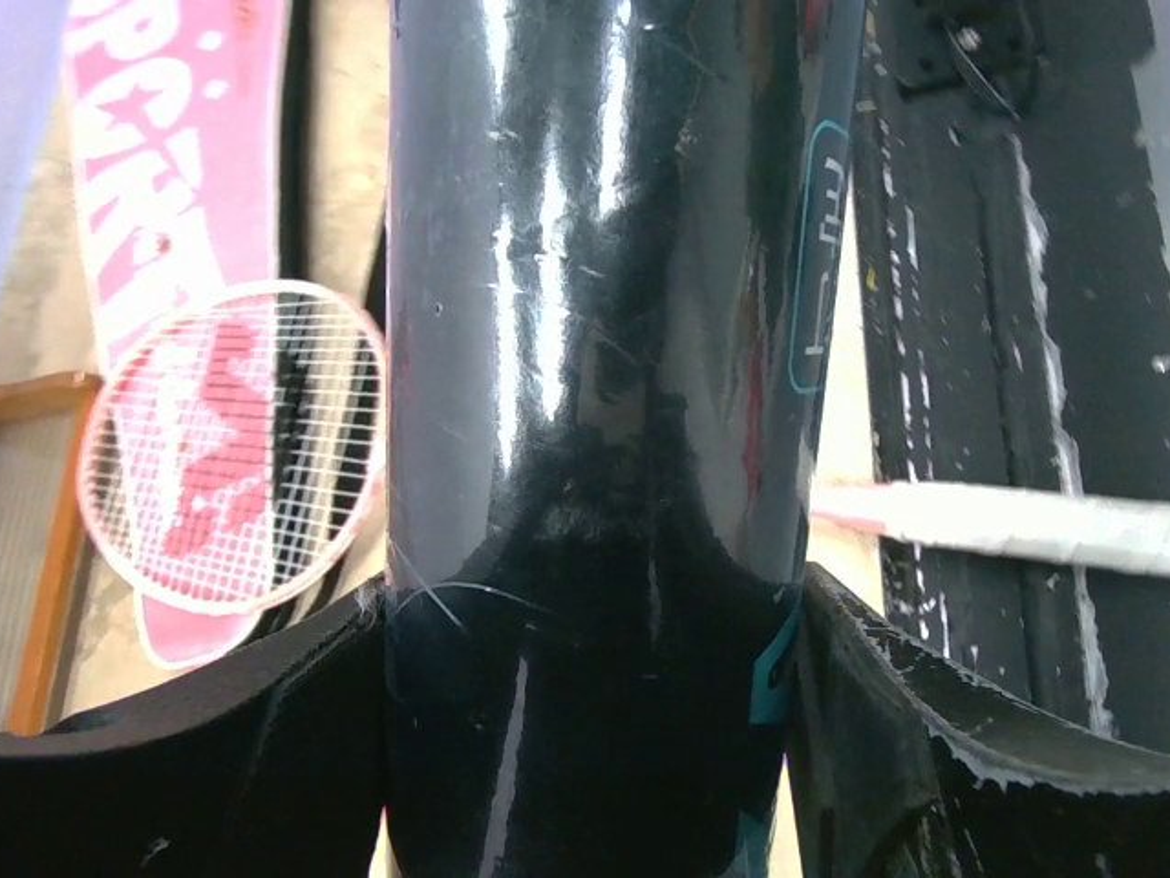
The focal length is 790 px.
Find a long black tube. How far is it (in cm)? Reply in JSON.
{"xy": [620, 141], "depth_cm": 8.8}
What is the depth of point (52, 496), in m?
0.547
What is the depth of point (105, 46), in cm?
64.2
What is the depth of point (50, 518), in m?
0.540
